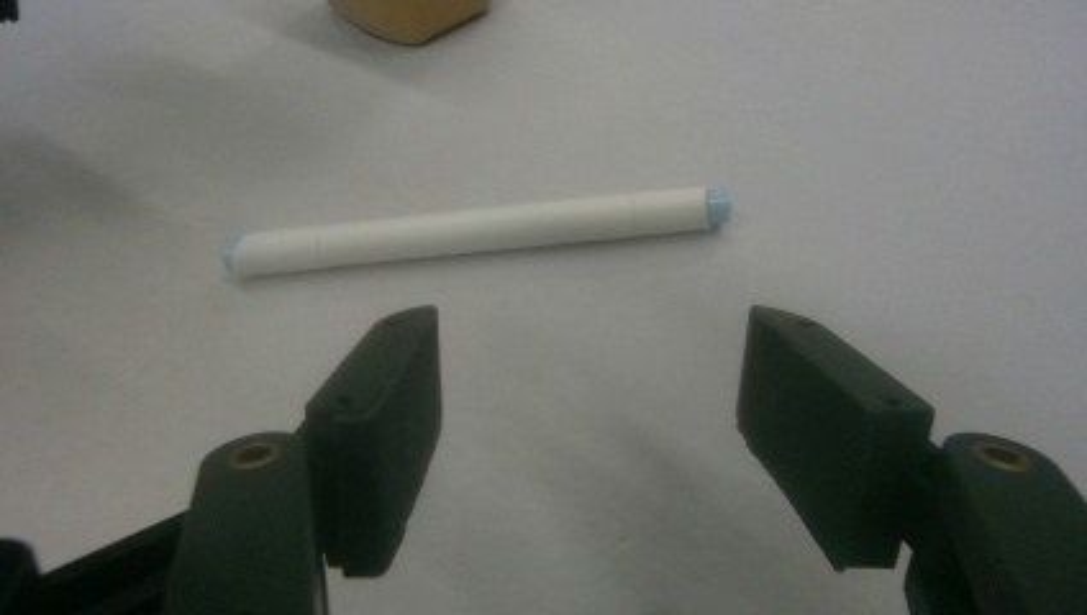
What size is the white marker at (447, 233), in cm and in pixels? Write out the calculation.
Real size ≈ 15.1 cm
Opposite edges: (223, 256), (729, 206)
Size in pixels = √((729 - 223)² + (256 - 206)²) = 508 px
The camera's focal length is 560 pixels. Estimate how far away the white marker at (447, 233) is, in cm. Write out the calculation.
Distance = focal length × real size / size in pixels = 560 × 15.1 / 508 = 16.6 cm
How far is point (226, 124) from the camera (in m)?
0.215
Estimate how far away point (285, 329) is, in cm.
15.5
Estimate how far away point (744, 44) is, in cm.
23.3
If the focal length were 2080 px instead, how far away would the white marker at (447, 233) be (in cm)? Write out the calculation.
Distance = focal length × real size / size in pixels = 2080 × 15.1 / 508 = 61.8 cm
